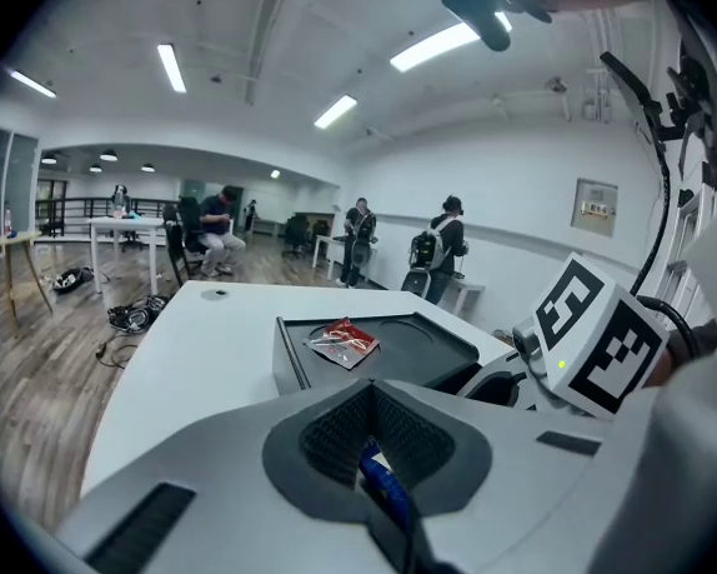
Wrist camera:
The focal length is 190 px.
The camera is separated from the surface at (496,397) by 0.14 m.
The camera is separated from the surface at (504,323) by 1.91 m.
The nearer to the camera, of the surface at (321,268) and the surface at (451,190), is the surface at (451,190).
The straight-line distance between the surface at (496,397) and the surface at (294,139) is 5.01 m.
The surface at (294,139) appears at a camera distance of 3.48 m.
The surface at (245,133) lies at roughly 2.93 m from the camera.
